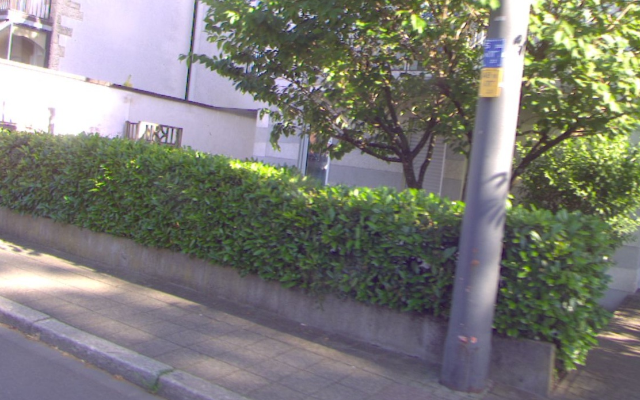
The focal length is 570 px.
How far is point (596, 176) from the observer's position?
6.08 m

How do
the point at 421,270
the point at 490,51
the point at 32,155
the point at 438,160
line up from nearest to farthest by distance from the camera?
the point at 490,51
the point at 421,270
the point at 32,155
the point at 438,160

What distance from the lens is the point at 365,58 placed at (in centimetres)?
607

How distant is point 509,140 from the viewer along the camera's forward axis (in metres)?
3.89

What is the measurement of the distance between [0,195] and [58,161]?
146 cm

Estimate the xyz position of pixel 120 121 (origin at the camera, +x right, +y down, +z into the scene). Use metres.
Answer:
(-4.82, -1.85, 14.29)

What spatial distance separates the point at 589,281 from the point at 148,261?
14.9 ft

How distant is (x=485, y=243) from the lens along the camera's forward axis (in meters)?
3.88

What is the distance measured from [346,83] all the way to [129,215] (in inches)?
111

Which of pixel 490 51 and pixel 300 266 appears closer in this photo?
pixel 490 51

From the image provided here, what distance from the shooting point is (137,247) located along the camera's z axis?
6.57 m

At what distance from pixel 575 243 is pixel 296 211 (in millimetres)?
2408

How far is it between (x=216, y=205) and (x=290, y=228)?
929 millimetres

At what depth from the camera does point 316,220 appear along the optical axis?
505 cm

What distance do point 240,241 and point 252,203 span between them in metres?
0.37

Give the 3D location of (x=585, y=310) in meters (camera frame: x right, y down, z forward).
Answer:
(1.89, 0.76, 3.90)

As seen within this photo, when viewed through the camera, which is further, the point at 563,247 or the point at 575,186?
the point at 575,186

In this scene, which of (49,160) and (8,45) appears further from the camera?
(8,45)

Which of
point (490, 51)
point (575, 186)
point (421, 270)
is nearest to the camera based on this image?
point (490, 51)

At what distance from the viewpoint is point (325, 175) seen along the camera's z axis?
35.5ft

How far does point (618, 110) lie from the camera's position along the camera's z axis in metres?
4.48

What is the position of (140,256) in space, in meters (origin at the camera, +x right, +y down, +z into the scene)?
(-1.98, 0.61, 6.53)

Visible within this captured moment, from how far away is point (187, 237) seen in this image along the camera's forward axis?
602 cm
